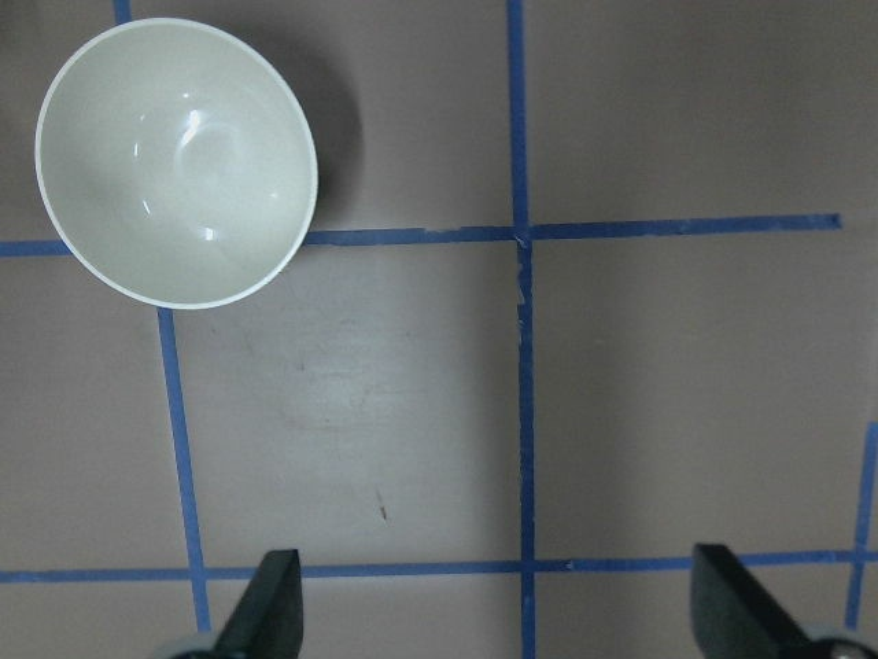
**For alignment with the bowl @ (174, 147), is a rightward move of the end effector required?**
No

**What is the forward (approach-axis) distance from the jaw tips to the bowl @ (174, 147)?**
262 millimeters or so.

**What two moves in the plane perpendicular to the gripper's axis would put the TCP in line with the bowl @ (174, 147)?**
Go 185 millimeters to the left and 146 millimeters up.

